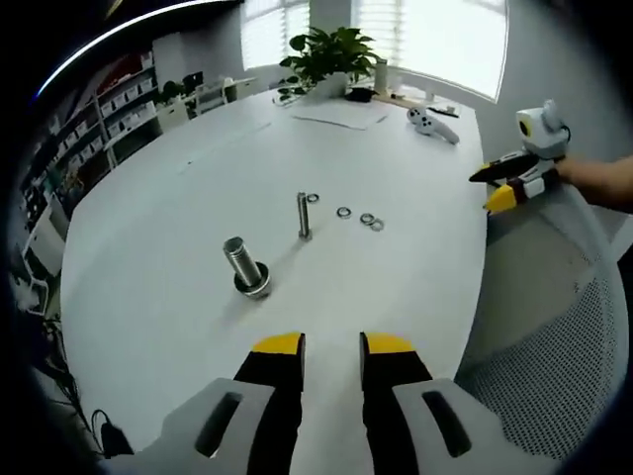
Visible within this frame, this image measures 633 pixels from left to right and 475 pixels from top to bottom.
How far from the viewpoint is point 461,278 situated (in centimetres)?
20.6

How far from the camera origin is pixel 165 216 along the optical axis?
0.897 feet

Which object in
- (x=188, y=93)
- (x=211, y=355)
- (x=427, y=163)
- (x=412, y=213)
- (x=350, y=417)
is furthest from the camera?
(x=188, y=93)

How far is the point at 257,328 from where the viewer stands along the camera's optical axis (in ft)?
0.57

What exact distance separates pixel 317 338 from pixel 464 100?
92.08 inches

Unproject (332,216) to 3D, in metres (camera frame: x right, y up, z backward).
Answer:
(0.005, 0.032, -0.269)

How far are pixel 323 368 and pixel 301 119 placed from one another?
0.61 meters

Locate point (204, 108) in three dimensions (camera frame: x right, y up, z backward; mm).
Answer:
(-1628, 1740, -1966)

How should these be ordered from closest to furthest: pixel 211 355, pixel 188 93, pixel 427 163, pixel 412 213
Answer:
1. pixel 211 355
2. pixel 412 213
3. pixel 427 163
4. pixel 188 93

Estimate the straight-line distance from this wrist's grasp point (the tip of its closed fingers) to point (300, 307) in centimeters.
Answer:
7.1

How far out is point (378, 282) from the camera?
0.21 m

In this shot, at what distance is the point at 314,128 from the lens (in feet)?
1.58

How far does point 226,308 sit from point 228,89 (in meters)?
3.16

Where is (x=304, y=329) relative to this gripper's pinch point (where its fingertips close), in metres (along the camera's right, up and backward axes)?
(-0.019, -0.028, -0.052)

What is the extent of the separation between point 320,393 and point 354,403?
0.03 m

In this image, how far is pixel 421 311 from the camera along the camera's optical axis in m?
0.18

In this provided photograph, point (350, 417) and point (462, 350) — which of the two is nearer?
point (350, 417)

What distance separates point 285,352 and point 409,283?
0.16 m

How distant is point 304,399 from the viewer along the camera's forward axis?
13.4 centimetres

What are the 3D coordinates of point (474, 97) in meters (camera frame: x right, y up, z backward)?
(1.417, 1.399, -1.291)

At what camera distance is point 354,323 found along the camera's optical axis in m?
0.18

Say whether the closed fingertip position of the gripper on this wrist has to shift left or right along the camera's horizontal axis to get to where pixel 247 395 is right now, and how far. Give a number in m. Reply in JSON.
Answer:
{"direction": "left", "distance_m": 0.025}

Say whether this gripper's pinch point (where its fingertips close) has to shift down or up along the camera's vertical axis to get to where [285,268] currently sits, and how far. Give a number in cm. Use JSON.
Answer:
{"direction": "up", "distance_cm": 2.2}

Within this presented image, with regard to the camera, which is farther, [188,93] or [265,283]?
[188,93]

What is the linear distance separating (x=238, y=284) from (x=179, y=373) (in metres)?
0.12

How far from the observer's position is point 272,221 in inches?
10.34
